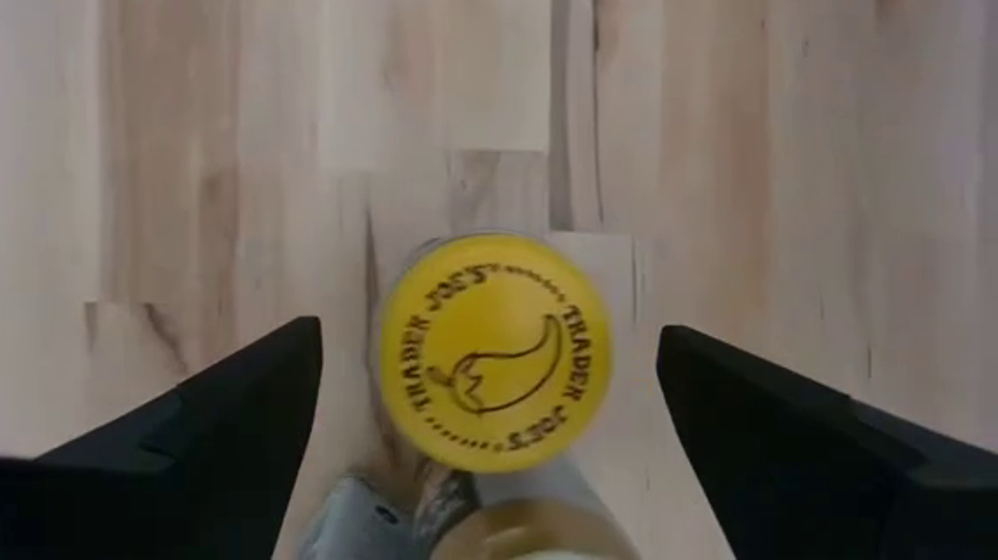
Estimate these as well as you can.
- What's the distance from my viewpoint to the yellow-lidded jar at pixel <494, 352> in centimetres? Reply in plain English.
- That's 11.2 cm.
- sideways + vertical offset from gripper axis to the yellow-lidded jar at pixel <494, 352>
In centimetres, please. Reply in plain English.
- 0.0 cm left and 0.3 cm down.
